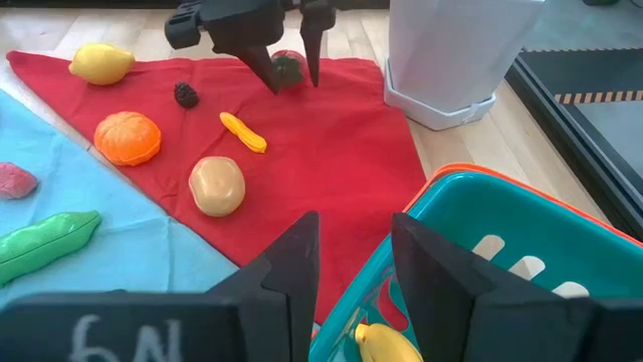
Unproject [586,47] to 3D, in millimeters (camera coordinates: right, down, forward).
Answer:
(1753, -869, 2122)

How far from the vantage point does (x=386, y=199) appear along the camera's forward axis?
286 mm

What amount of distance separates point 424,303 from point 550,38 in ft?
9.08

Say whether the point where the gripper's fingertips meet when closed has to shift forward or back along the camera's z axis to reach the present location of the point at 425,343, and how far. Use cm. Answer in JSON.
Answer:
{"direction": "back", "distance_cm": 3.0}

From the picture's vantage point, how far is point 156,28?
44.7cm

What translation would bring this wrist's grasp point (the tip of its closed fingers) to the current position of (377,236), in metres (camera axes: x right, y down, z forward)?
(0.036, 0.028, 0.158)

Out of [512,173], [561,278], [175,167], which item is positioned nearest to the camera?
[561,278]

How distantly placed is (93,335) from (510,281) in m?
0.07

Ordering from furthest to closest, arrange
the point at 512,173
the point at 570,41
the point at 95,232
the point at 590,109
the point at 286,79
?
1. the point at 570,41
2. the point at 590,109
3. the point at 286,79
4. the point at 512,173
5. the point at 95,232

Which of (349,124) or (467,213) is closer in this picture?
(467,213)

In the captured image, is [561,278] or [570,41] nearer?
[561,278]

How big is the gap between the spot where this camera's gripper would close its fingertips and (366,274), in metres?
0.04

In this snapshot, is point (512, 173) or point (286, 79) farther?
point (286, 79)

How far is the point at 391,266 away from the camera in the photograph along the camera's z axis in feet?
0.53

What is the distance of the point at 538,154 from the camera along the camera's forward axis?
34.0cm

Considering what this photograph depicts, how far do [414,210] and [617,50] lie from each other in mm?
2847

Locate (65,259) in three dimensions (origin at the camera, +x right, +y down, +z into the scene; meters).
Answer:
(-0.192, 0.060, 0.242)

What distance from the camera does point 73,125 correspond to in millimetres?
325

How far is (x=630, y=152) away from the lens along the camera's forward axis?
1.57 meters

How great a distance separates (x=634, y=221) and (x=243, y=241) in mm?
335

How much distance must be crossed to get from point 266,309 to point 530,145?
1.249 feet

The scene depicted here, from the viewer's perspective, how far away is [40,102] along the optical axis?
1.135 feet

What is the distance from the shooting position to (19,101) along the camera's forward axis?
0.34 meters

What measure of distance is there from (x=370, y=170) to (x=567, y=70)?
2258 millimetres

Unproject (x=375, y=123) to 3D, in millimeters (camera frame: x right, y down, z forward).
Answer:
(57, -59, 338)

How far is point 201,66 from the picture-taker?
38.4 cm

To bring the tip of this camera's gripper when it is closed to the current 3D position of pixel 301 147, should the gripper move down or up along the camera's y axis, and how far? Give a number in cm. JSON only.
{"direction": "up", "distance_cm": 5.0}
